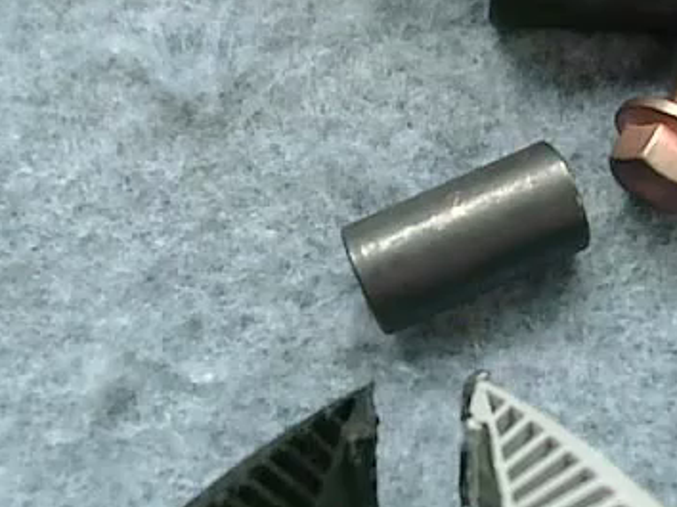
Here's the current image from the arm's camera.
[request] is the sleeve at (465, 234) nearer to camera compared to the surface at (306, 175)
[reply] Yes.
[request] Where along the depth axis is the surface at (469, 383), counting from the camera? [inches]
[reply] Its depth is about 5.2 in.
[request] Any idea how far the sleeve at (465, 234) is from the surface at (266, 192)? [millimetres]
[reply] The distance is about 37 mm.
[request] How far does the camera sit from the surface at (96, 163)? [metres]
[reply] The surface at (96, 163) sits about 0.149 m away.
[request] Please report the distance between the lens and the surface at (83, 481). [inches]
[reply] That's 5.6 in.
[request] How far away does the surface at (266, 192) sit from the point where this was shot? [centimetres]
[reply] Roughly 14.4 cm.
